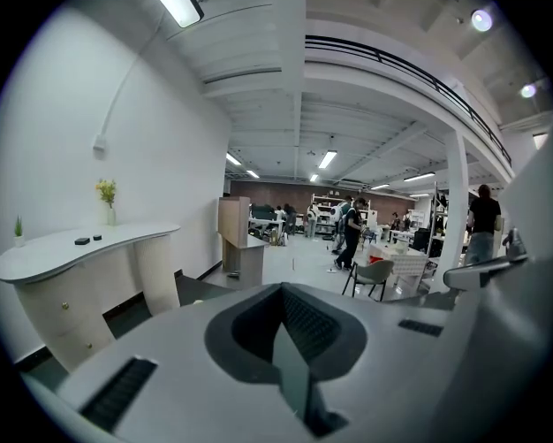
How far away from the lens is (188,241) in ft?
5.013

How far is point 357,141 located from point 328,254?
9.211ft

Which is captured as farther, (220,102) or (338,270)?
(338,270)

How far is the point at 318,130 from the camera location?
7.295 ft

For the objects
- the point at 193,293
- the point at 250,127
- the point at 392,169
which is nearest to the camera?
the point at 193,293

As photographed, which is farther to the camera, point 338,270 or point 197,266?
point 338,270

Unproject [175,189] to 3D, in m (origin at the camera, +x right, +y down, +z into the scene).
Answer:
(-1.101, -0.345, 1.237)

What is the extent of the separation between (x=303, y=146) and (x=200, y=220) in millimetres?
2724

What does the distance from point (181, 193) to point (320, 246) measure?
150.19 inches

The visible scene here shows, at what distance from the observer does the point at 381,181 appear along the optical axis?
150.75 inches

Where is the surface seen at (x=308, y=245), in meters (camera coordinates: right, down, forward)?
(1.003, 0.747, 4.044)

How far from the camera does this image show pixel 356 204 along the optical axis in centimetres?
245.3

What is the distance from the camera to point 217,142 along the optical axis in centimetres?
184.5

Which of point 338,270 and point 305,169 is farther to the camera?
point 305,169

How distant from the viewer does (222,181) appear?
2192 millimetres

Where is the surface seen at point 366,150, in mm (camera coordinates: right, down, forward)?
(2144, -1704, 2610)

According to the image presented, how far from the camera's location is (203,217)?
5.922 ft

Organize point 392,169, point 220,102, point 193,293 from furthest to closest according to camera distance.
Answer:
point 392,169, point 220,102, point 193,293

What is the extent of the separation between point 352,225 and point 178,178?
9.109 ft

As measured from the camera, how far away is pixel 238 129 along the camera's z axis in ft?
7.862

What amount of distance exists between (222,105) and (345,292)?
138.37 inches

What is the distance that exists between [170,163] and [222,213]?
1.002 m

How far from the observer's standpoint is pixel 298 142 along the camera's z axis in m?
2.505
